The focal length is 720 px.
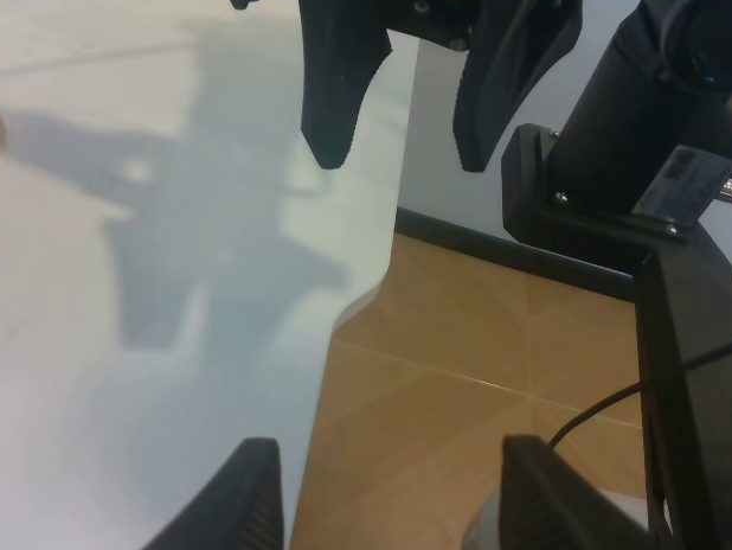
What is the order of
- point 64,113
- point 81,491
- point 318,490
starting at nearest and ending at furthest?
1. point 81,491
2. point 64,113
3. point 318,490

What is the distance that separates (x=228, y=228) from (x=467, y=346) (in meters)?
1.21

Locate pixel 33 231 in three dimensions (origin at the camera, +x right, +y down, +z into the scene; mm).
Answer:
(-140, -18, 307)

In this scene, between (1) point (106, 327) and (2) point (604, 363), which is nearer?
(1) point (106, 327)

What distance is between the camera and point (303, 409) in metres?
0.30

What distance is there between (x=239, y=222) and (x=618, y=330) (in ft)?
4.81

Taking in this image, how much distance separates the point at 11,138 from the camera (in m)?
0.34

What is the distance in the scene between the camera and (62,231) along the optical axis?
0.31 metres

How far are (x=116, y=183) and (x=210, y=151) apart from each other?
5.9cm

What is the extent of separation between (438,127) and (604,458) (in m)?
0.71

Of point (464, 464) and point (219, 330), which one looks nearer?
point (219, 330)

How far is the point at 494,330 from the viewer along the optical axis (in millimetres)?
1571

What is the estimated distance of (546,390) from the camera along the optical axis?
4.959ft

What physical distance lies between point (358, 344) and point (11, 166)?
1.15 metres

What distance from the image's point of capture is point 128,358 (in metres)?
0.29

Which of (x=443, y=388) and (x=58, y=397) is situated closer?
(x=58, y=397)

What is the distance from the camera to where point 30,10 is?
406mm

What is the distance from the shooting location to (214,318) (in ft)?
1.04

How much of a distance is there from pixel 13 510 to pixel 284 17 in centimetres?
35.8

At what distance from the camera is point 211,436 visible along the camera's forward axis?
0.28m

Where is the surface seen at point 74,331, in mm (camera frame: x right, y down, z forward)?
(-114, 22, 285)

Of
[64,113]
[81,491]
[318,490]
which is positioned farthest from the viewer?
[318,490]

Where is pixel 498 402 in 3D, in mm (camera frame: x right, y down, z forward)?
(267, 257, 1459)
